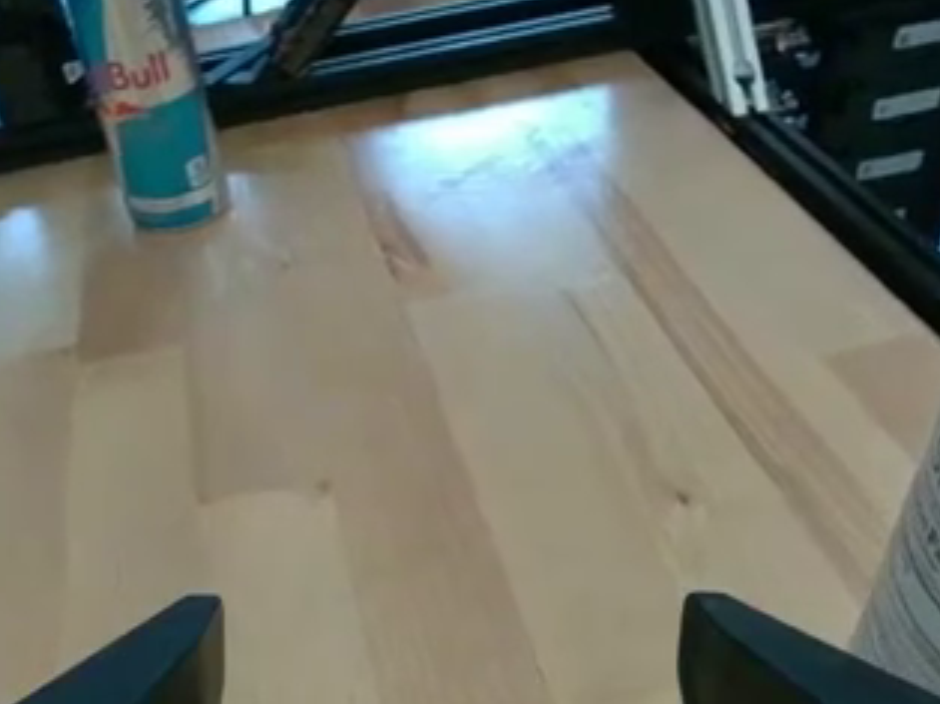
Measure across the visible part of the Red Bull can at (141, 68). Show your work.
Physical span ≈ 4.8 cm
Edges: (90, 84), (193, 52)
Span in the image = √((193 - 90)² + (84 - 52)²) = 108 px
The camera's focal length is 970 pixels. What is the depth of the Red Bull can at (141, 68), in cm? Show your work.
Distance from the camera = focal length · physical span / span in the image = 970 · 4.8 / 108 = 43.1 cm
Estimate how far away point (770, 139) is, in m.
0.472
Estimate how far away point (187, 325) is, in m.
0.421
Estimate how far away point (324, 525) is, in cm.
32.5
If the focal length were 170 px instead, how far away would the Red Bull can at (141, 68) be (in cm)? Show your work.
Distance from the camera = focal length · physical span / span in the image = 170 · 4.8 / 108 = 7.6 cm
